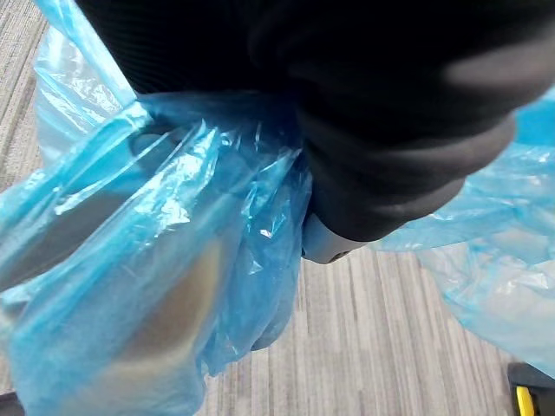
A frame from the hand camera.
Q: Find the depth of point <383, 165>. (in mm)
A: Estimated at 51 mm.
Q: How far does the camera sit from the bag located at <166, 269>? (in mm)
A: Looks like 77 mm.
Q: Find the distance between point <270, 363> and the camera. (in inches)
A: 25.0 in, roughly.
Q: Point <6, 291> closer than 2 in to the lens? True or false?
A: false
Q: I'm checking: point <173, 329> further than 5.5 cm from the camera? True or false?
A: true
